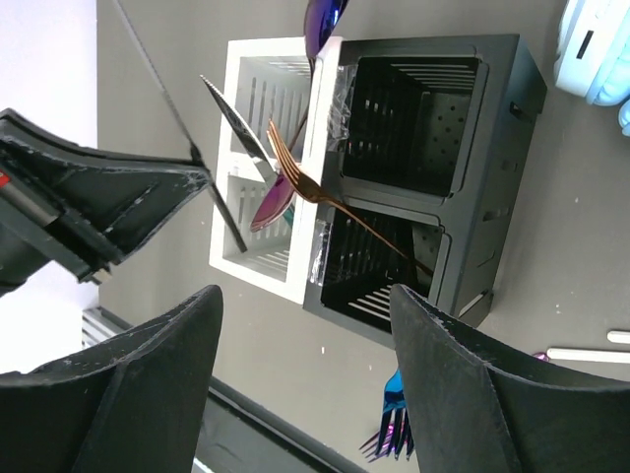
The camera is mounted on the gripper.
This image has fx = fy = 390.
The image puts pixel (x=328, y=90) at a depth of 25.7 cm.
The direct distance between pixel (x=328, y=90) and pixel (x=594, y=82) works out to 15.6 cm.
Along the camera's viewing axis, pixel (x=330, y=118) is 25.8 cm out.
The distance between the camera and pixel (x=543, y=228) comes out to 30.3 cm.
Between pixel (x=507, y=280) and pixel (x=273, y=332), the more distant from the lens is pixel (x=273, y=332).
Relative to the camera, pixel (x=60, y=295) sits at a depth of 78.8 cm.
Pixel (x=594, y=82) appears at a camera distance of 21.9 cm.
